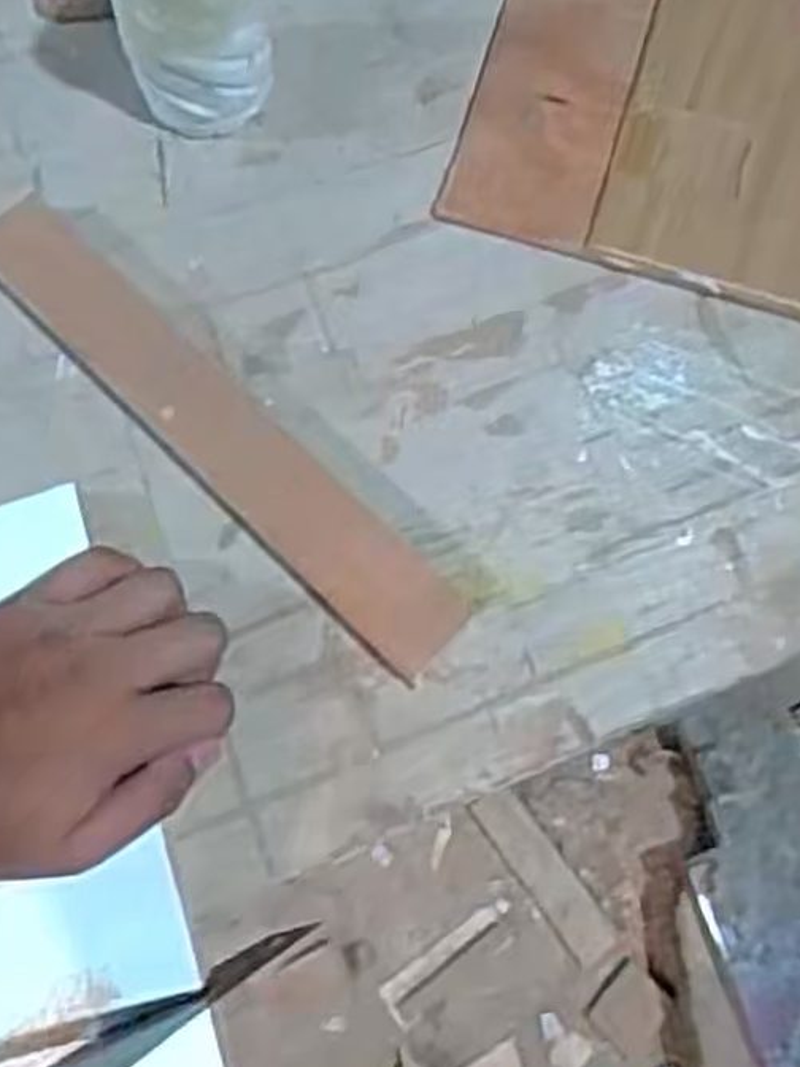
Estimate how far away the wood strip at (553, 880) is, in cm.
107.6
